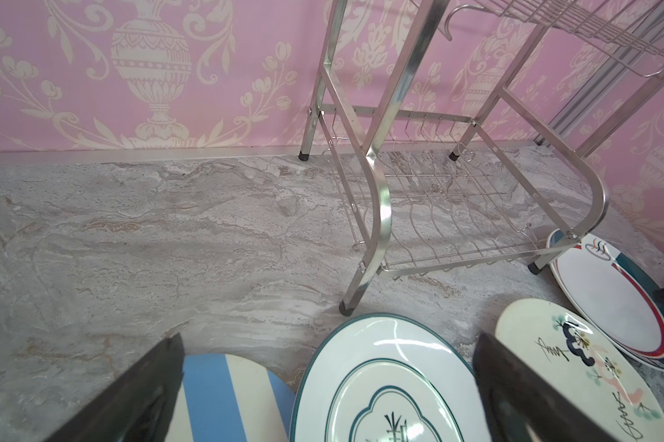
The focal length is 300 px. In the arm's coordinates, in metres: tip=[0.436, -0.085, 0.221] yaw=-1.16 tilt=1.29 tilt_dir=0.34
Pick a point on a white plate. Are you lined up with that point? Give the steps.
White plate: pixel (389, 392)
Going straight down, the gripper lands: below the image
Offset right in the image ~ 0.118 m
Offset up in the image ~ 0.043 m
Image right, in the arm's axes = (cos(yaw), sin(yaw)) = (cos(-1.16), sin(-1.16)) = (0.399, -0.917)
Image up, in the arm's axes = (-sin(yaw), cos(yaw)) = (0.917, 0.399)
Move = offset right * image right + offset up * image up = 0.118 * (0.399, -0.917) + 0.043 * (0.917, 0.399) = (0.087, -0.091) m
Target = tip + move = (0.436, -0.085) + (0.087, -0.091) = (0.523, -0.176) m
Length of the move = sqrt(0.087**2 + (-0.091)**2) = 0.126 m
Lined up (within 0.02 m)? 0.126 >= 0.02, so no
